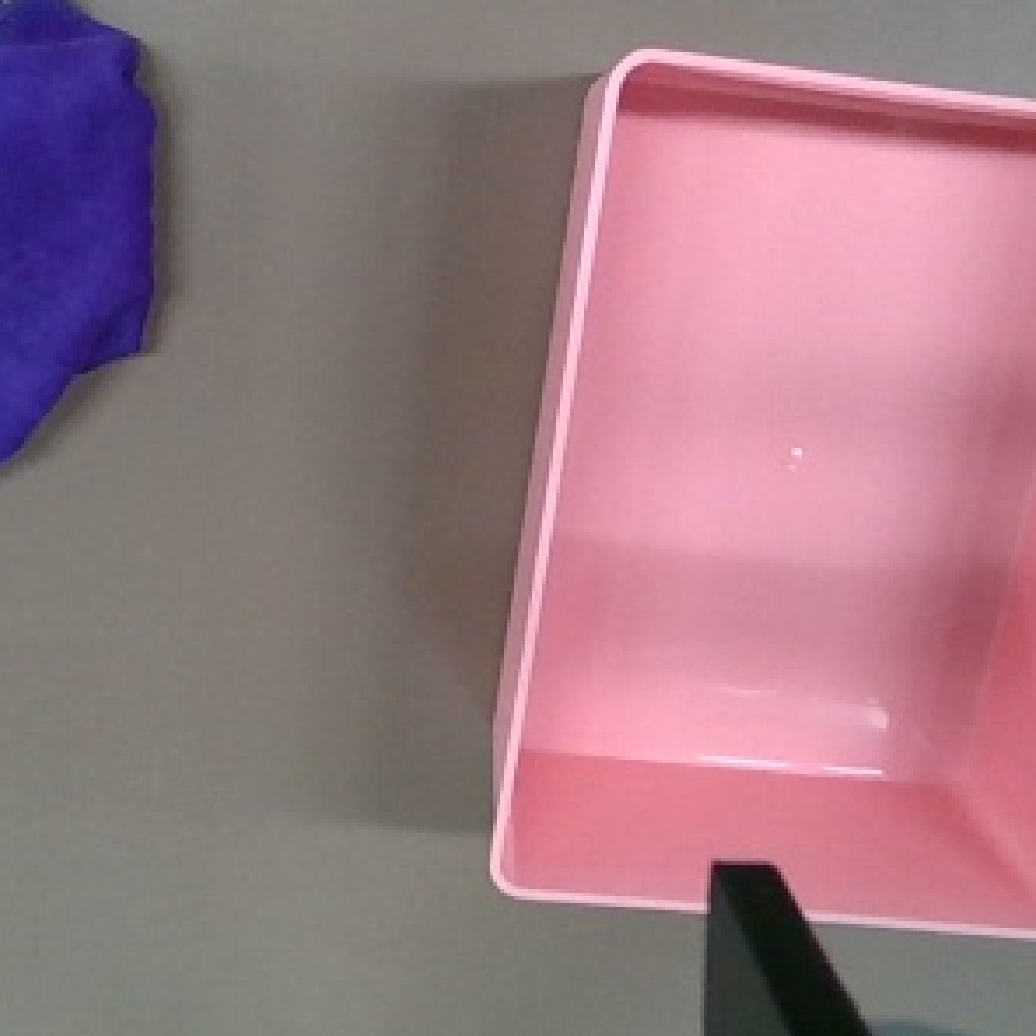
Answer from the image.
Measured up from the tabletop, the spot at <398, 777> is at 0.0 inches.
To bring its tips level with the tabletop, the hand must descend 16.2 inches.
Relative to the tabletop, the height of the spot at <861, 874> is 2.9 inches.
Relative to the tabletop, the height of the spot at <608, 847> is 2.8 inches.
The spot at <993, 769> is 0.8 inches above the tabletop.
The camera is 21.9 inches above the tabletop.
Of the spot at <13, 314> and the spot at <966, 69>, the spot at <13, 314> is higher.
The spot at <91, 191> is 1.4 inches above the tabletop.
